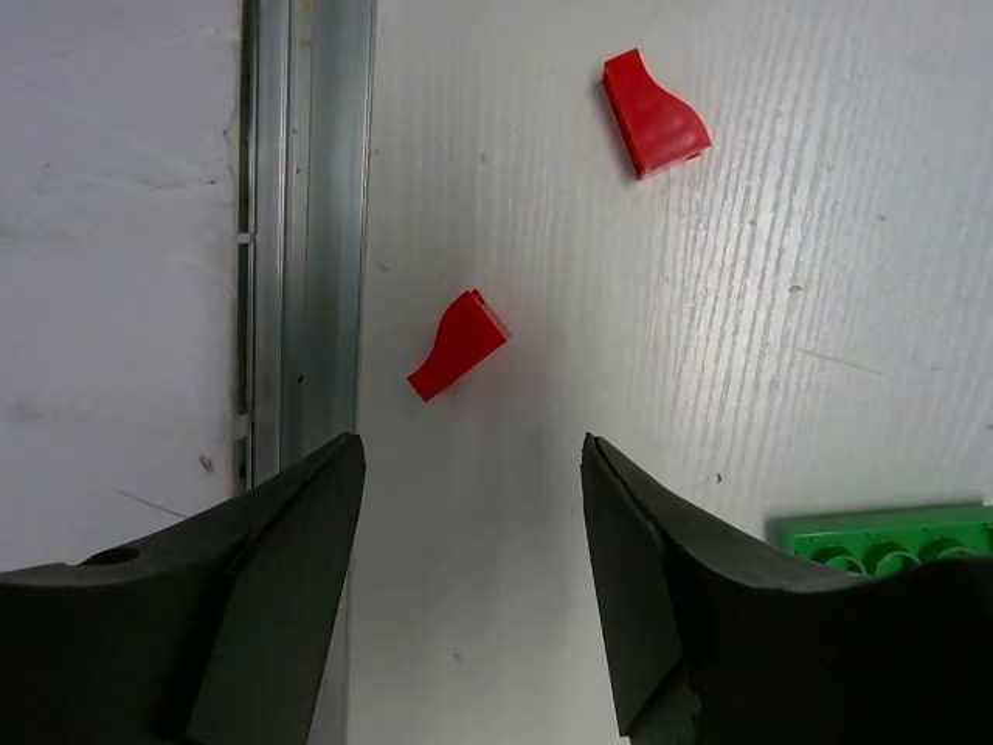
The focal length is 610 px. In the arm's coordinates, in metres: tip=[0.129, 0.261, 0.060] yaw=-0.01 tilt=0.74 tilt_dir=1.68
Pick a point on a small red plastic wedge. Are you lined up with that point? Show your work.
Small red plastic wedge: at (460, 345)
Going straight down, the gripper lands at: (494, 409)
Offset right in the image ≈ -0.009 m
Offset up in the image ≈ 0.022 m
Image right, in the arm's axes = (cos(yaw), sin(yaw)) = (cos(-0.01), sin(-0.01)) = (1.000, -0.010)
Image up, in the arm's axes = (-sin(yaw), cos(yaw)) = (0.010, 1.000)
Move = offset right × image right + offset up × image up = -0.009 × (1.000, -0.010) + 0.022 × (0.010, 1.000) = (-0.009, 0.022) m
Goal = tip + move = (0.129, 0.261) + (-0.009, 0.022) = (0.120, 0.283) m
Distance to move = √((-0.009)² + 0.022²) = 0.024 m
Lined up (within 0.02 m)? 0.024 ≥ 0.02, so no
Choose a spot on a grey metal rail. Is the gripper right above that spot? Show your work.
Grey metal rail: at (303, 233)
Going straight down, the gripper lands at: (494, 409)
Offset right in the image ≈ -0.064 m
Offset up in the image ≈ 0.056 m
Image right, in the arm's axes = (cos(yaw), sin(yaw)) = (cos(-0.01), sin(-0.01)) = (1.000, -0.010)
Image up, in the arm's axes = (-sin(yaw), cos(yaw)) = (0.010, 1.000)
Move = offset right × image right + offset up × image up = -0.064 × (1.000, -0.010) + 0.056 × (0.010, 1.000) = (-0.063, 0.057) m
Goal = tip + move = (0.129, 0.261) + (-0.063, 0.057) = (0.066, 0.318) m
Distance to move = √((-0.063)² + 0.057²) = 0.085 m
Lined up (within 0.02 m)? 0.085 ≥ 0.02, so no
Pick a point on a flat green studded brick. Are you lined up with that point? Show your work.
Flat green studded brick: at (885, 536)
Going straight down, the gripper lands at: (494, 409)
Offset right in the image ≈ 0.120 m
Offset up in the image ≈ -0.034 m
Image right, in the arm's axes = (cos(yaw), sin(yaw)) = (cos(-0.01), sin(-0.01)) = (1.000, -0.010)
Image up, in the arm's axes = (-sin(yaw), cos(yaw)) = (0.010, 1.000)
Move = offset right × image right + offset up × image up = 0.120 × (1.000, -0.010) + (-0.034) × (0.010, 1.000) = (0.120, -0.035) m
Goal = tip + move = (0.129, 0.261) + (0.120, -0.035) = (0.249, 0.226) m
Distance to move = √(0.120² + (-0.035)²) = 0.125 m
Lined up (within 0.02 m)? 0.125 ≥ 0.02, so no
